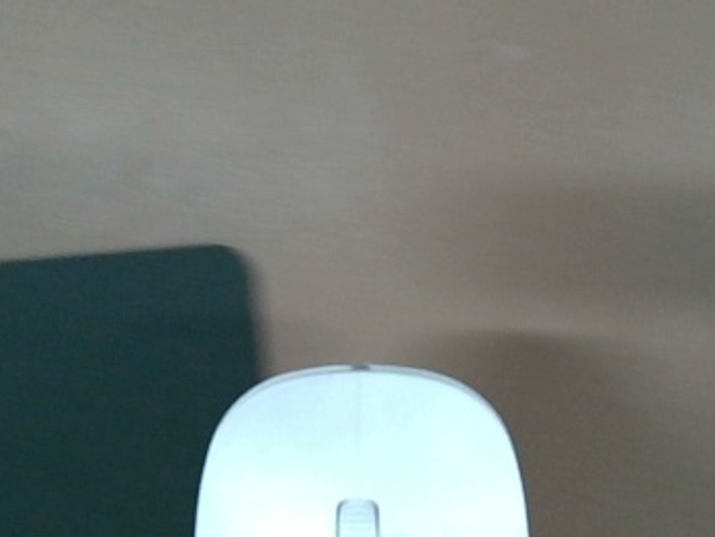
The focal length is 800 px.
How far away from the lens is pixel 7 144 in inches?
8.65

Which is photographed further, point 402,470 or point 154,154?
point 154,154

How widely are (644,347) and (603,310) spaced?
14 mm

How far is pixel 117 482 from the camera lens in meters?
0.221

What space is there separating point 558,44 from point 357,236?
2.75 inches

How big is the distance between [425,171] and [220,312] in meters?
0.066

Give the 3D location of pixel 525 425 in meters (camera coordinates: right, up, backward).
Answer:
(0.044, -0.041, -0.205)

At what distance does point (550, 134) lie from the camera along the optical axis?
0.198 metres

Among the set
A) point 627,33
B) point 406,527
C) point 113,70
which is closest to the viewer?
point 406,527

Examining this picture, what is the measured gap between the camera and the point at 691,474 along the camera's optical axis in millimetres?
199

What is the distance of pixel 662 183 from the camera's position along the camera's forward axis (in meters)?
0.195

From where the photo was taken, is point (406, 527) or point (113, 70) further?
point (113, 70)

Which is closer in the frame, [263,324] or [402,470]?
[402,470]

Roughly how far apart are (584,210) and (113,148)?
0.124 metres

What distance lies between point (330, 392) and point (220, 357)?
0.089 metres

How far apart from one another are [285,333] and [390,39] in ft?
0.263

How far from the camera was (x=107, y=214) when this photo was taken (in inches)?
8.54

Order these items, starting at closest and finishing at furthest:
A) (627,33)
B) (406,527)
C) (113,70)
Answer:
(406,527) → (627,33) → (113,70)

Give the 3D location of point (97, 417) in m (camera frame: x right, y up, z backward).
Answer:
(-0.071, -0.041, -0.221)

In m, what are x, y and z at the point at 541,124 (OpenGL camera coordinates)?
(0.047, 0.036, -0.198)

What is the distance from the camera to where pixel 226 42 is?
20.9cm

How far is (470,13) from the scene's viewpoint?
199mm

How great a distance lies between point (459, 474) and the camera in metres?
0.128
